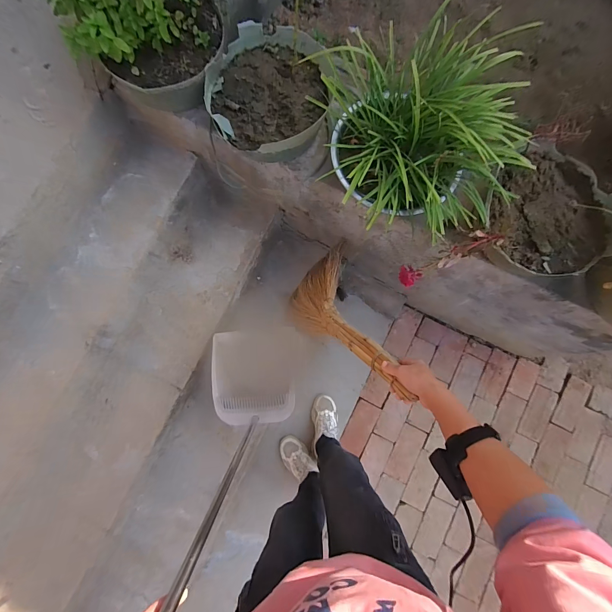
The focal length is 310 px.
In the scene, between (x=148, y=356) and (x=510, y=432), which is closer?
(x=148, y=356)

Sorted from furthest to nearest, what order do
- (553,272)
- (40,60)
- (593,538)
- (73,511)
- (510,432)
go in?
(510,432), (73,511), (40,60), (553,272), (593,538)

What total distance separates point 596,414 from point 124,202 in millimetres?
2078

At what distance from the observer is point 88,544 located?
986mm

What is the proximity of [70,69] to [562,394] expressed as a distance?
84.93 inches

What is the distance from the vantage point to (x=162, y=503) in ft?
3.521

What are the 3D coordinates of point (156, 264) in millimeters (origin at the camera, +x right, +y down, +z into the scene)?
(-503, -140, 1039)

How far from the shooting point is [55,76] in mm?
888

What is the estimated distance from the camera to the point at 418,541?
1258 millimetres

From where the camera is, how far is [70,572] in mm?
997

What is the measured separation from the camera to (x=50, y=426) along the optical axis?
95.9cm

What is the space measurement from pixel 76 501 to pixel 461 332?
1596mm

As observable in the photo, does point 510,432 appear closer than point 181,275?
No

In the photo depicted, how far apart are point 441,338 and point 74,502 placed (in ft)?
4.886

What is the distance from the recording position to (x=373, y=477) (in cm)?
129.4

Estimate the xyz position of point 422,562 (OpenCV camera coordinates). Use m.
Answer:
(0.464, 1.024, 1.236)

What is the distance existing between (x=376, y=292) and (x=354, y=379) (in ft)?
1.272

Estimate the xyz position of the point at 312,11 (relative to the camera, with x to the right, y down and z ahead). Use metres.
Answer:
(0.034, -1.517, 1.592)

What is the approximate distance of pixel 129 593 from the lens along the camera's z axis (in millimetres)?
1013

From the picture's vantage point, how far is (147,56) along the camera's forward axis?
2.608 feet

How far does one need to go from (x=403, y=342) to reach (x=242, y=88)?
3.701 feet

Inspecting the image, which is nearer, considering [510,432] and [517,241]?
[517,241]

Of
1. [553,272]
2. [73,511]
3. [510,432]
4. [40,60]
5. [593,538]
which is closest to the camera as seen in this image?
[593,538]
